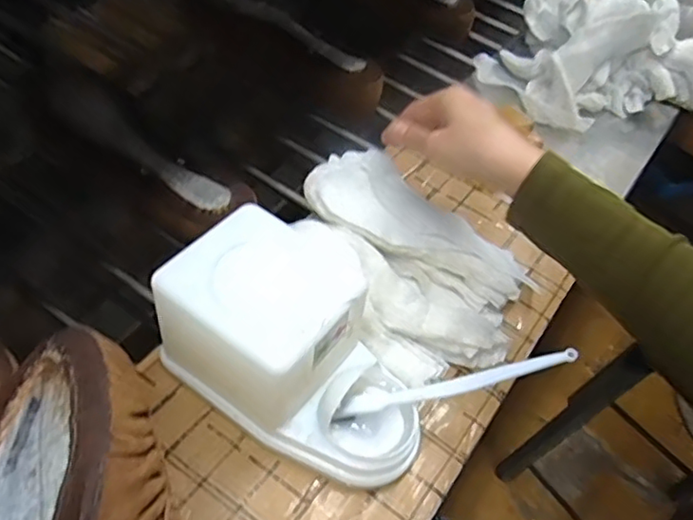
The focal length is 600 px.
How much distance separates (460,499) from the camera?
1.226m

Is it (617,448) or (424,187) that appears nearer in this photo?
(424,187)

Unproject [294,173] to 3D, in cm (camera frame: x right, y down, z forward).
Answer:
(-6.0, -10.0, 70.9)

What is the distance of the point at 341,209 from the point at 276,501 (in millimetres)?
234

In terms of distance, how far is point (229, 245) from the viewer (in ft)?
1.303

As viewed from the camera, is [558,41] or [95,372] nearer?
[95,372]

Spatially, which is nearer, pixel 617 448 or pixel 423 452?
pixel 423 452

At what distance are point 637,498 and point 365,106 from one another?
1073 mm

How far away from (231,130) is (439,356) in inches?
15.22

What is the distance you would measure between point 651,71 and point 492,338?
0.476m

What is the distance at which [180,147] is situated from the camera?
0.695m

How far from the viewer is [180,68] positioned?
2.351 feet

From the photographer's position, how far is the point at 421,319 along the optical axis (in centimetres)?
45.9

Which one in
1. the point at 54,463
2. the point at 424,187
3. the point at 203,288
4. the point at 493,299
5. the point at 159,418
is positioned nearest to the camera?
the point at 54,463

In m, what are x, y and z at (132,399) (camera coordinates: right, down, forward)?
(-0.107, 0.070, 0.298)

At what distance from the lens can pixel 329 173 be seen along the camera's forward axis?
520 millimetres

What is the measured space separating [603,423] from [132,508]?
51.04 inches

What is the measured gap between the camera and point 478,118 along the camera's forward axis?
0.441 metres

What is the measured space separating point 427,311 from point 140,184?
290 millimetres

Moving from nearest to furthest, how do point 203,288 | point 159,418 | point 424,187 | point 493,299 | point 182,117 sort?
1. point 203,288
2. point 159,418
3. point 493,299
4. point 424,187
5. point 182,117

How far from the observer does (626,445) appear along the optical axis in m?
1.318

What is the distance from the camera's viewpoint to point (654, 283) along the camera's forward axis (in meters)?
0.408

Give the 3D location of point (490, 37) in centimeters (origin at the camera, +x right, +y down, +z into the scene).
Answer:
(22.4, -34.5, 95.8)
